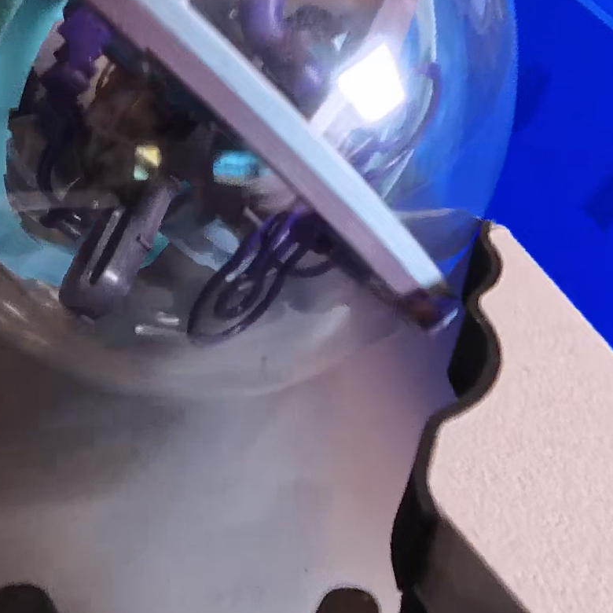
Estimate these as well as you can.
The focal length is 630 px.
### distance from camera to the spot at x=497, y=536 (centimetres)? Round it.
approximately 7 centimetres

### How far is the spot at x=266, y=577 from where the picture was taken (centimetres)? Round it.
approximately 18 centimetres

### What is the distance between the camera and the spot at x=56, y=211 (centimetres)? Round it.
approximately 10 centimetres

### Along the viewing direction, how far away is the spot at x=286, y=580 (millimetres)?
approximately 178 millimetres

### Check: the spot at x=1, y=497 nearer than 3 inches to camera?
no

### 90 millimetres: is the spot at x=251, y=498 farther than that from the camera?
yes

